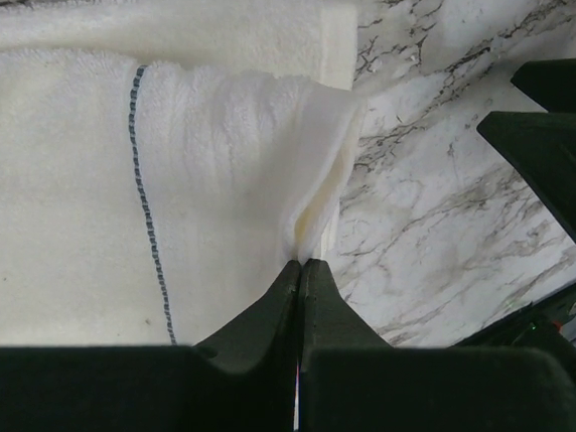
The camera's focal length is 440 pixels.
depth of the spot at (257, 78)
The camera is 18.1 cm from the spot at (257, 78).
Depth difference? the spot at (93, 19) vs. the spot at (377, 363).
Estimated 12.1 cm.
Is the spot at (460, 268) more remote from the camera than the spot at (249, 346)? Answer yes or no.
Yes
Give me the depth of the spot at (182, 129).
Estimated at 18.3 cm.
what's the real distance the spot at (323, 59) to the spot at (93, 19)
approx 9.0 cm
